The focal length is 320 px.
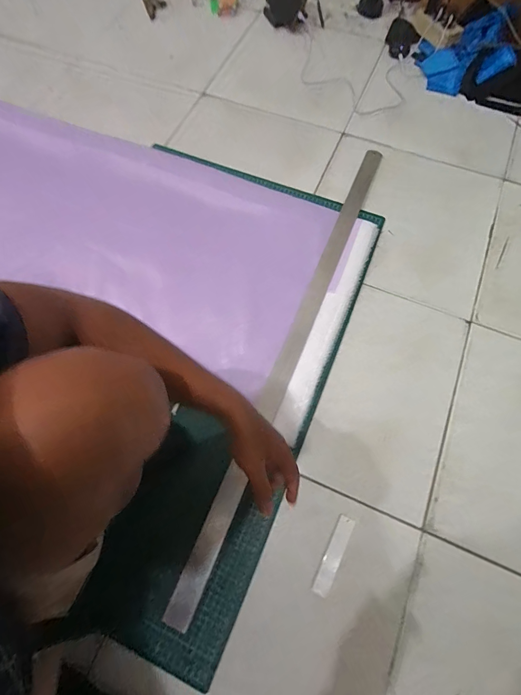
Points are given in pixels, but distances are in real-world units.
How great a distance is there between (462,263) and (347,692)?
754mm

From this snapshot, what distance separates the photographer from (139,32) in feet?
3.106

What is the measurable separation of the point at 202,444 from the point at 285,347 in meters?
0.230

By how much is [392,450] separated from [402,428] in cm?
4.3

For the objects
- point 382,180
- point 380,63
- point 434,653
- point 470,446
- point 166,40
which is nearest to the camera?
point 434,653

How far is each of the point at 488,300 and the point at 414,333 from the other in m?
0.171

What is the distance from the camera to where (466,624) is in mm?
441

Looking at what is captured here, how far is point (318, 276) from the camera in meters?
0.645

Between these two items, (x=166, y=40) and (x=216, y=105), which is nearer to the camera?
(x=216, y=105)

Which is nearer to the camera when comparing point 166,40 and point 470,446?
point 470,446

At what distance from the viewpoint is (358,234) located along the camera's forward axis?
67.6 cm

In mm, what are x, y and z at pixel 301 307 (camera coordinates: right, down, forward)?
(82, -80, 626)

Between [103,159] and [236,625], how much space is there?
3.073 feet

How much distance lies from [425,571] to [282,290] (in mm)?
528

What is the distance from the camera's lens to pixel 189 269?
67.8 centimetres

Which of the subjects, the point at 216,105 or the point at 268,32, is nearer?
the point at 216,105

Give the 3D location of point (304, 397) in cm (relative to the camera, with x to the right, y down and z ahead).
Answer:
(7.8, 8.8, 55.9)

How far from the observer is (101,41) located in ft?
3.116

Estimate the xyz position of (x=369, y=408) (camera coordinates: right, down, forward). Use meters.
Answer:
(0.198, 0.111, 0.577)

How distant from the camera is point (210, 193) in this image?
70.6cm

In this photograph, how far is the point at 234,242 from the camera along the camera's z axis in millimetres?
688

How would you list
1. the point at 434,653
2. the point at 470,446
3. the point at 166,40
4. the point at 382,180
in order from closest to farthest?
the point at 434,653 → the point at 470,446 → the point at 382,180 → the point at 166,40

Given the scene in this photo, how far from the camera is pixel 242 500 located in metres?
0.515
